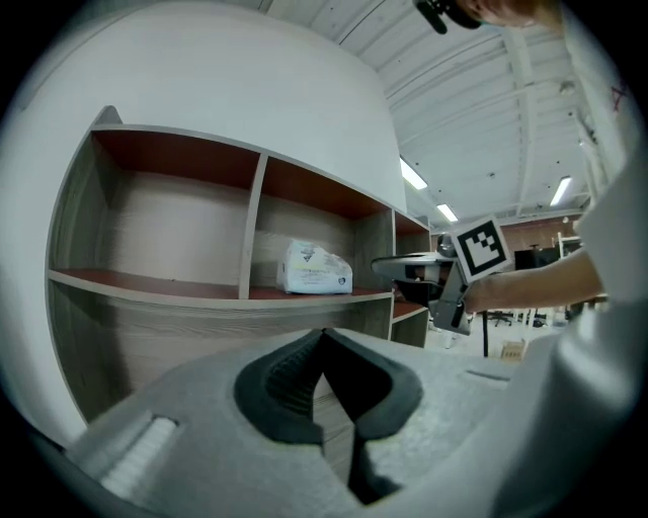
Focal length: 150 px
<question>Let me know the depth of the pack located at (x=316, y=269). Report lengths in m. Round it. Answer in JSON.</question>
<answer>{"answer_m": 0.26}</answer>
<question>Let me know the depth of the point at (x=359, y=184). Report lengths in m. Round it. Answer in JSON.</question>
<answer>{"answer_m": 0.49}</answer>
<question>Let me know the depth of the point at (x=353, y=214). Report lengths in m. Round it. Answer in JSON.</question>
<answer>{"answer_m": 0.42}</answer>
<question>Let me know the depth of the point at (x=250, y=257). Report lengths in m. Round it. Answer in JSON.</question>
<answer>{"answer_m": 0.17}</answer>
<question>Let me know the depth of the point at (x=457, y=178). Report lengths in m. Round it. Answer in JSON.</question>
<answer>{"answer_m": 2.13}</answer>
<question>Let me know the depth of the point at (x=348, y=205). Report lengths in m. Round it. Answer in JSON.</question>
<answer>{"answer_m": 0.36}</answer>
